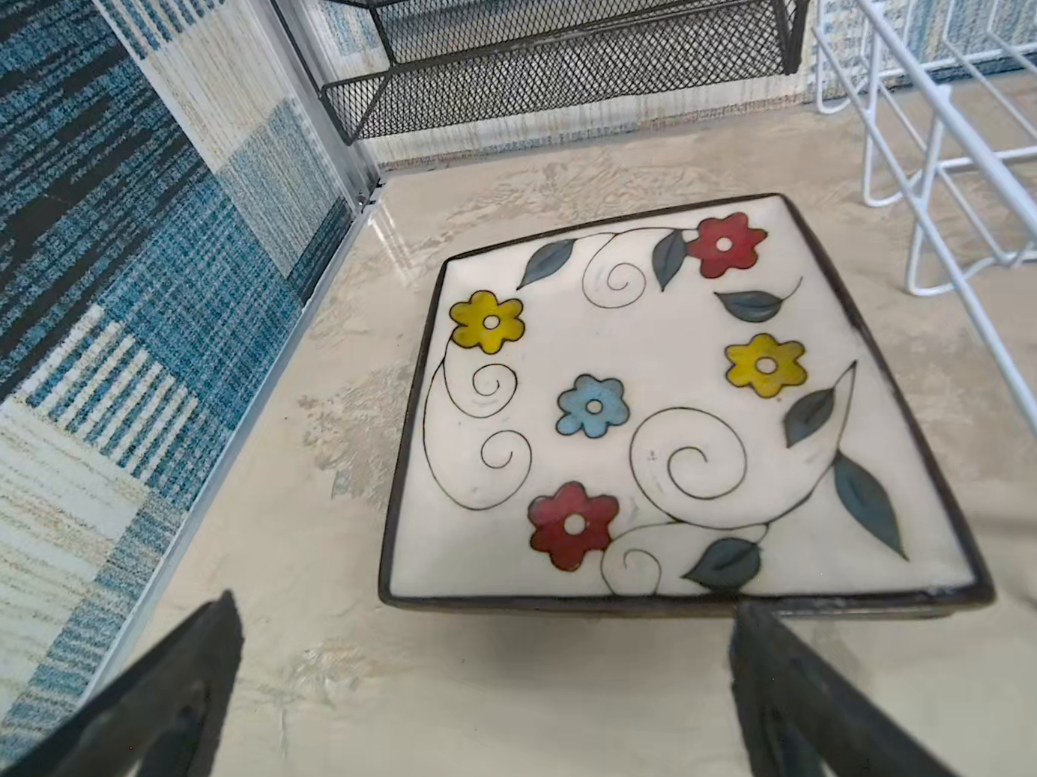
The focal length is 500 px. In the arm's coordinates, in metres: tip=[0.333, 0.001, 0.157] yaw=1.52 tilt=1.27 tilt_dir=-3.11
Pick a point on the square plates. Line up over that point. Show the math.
Square plates: at (646, 418)
Spot straight below the gripper: (579, 763)
Error right in the picture ≈ 0.052 m
Error up in the picture ≈ 0.112 m
Picture right, in the arm's axes = (cos(yaw), sin(yaw)) = (cos(1.52), sin(1.52)) = (0.051, 0.999)
Picture up, in the arm's axes = (-sin(yaw), cos(yaw)) = (-0.999, 0.051)
Move = error right · picture right + error up · picture up = 0.052 · (0.051, 0.999) + 0.112 · (-0.999, 0.051) = (-0.109, 0.058) m
New position = tip + move = (0.333, 0.001) + (-0.109, 0.058) = (0.224, 0.059) m
Distance to move = √((-0.109)² + 0.058²) = 0.123 m
Lined up before moving (within 0.02 m)? 0.123 ≥ 0.02, so no
